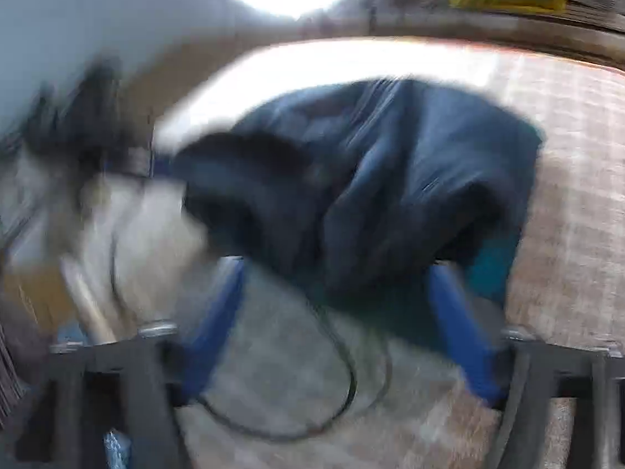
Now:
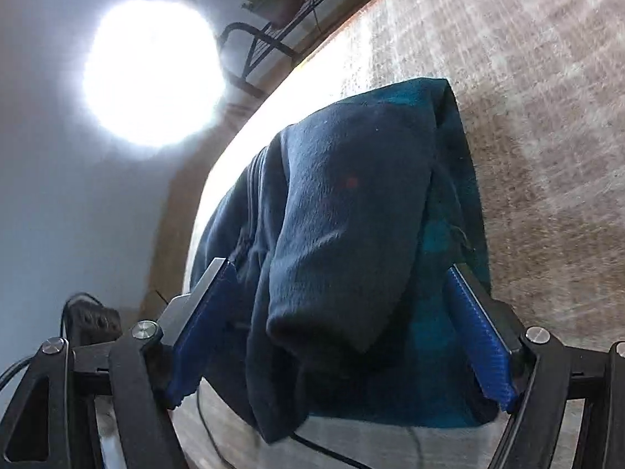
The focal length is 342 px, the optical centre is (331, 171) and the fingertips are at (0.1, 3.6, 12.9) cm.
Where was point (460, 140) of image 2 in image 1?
[530, 179]
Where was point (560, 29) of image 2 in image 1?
[624, 171]
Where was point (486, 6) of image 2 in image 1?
[587, 122]
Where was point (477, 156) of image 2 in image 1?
[533, 196]
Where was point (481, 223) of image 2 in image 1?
[518, 235]
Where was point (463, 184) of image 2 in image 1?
[520, 204]
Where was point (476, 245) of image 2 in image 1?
[510, 245]
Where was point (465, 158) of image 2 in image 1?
[528, 191]
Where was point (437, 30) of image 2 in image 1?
[546, 108]
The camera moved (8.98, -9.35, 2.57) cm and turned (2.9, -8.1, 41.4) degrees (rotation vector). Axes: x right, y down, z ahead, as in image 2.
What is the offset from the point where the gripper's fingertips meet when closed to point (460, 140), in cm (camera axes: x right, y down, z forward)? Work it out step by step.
In image 1: (530, 179)
Lens distortion: too large to triangulate
Depth ≈ 22.0 cm
Right of the camera ≈ 8.7 cm
Down from the camera ≈ -2.1 cm
Offset = (right, down, depth) - fingertips = (8.7, -2.1, 22.0) - (0.1, 3.6, 12.9) = (8.6, -5.7, 9.1) cm
Is that point where the fingertips would close? no
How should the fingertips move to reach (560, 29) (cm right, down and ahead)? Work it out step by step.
In image 1: (624, 171)
Lens distortion: too large to triangulate
Depth ≈ 18.6 cm
Right of the camera ≈ 16.2 cm
Down from the camera ≈ -10.1 cm
Offset = (right, down, depth) - fingertips = (16.2, -10.1, 18.6) - (0.1, 3.6, 12.9) = (16.1, -13.7, 5.7) cm
Is that point where the fingertips would close? no
